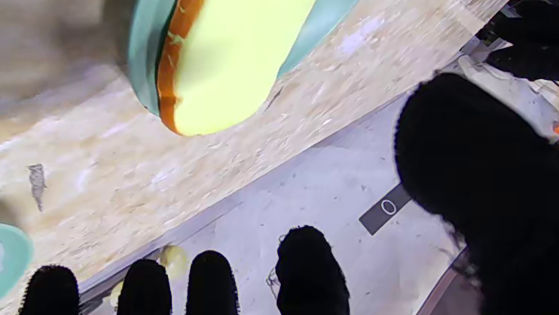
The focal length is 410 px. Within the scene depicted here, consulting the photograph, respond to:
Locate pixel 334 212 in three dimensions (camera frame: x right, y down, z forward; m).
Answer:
(0.088, 0.093, 0.697)

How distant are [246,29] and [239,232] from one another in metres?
0.44

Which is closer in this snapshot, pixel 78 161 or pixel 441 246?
pixel 78 161

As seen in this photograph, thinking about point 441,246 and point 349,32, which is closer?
point 349,32

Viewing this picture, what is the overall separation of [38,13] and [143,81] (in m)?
0.05

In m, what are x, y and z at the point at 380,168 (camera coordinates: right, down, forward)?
(0.182, 0.021, 0.782)

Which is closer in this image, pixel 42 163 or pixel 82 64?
pixel 82 64

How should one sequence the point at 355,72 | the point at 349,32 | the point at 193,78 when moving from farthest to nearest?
the point at 355,72, the point at 349,32, the point at 193,78

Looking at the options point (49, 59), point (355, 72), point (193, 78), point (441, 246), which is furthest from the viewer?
point (441, 246)

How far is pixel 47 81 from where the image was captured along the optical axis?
6.89 inches

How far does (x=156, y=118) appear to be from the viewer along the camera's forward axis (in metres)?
0.27

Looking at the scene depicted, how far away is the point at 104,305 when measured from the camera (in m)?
0.46

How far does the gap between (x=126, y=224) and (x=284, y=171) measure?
13.81 inches

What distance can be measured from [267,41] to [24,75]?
127mm

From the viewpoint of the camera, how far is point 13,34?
0.472 ft

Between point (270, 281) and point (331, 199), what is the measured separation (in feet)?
0.63

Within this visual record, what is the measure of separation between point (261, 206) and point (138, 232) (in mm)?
239

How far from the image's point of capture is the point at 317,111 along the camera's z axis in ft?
1.79

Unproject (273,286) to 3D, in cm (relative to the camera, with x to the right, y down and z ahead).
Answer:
(-1.0, 18.4, 58.2)

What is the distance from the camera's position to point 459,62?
98.8cm

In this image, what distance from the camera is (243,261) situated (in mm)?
585

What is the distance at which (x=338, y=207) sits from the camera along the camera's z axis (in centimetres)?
70.6

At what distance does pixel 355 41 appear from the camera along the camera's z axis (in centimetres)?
42.5
